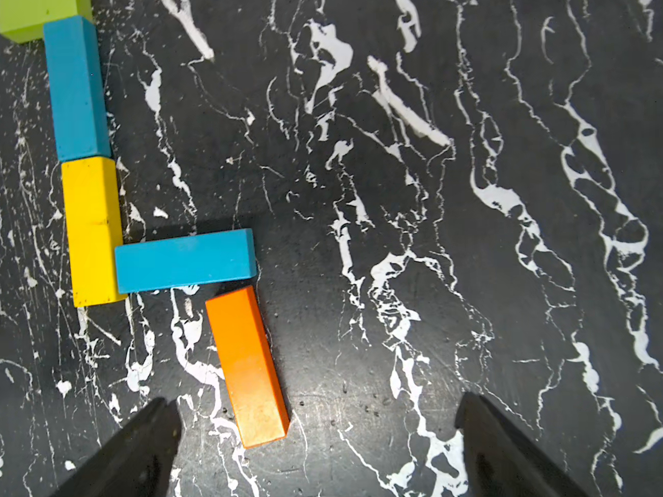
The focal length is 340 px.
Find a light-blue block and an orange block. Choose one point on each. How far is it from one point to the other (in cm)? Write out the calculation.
Light-blue block: pixel (207, 258), depth: about 21.8 cm
Orange block: pixel (244, 355), depth: about 21.4 cm
Gap in the image plane: about 6.2 cm
Depth gap = 21.8 - 21.4 = 0.4 cm
Distance = sqrt(gap in the image plane^2 + depth gap^2) = sqrt(6.2^2 + 0.4^2) = 6.2 cm
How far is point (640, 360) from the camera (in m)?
0.20
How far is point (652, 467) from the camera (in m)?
0.20
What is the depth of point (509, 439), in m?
0.08
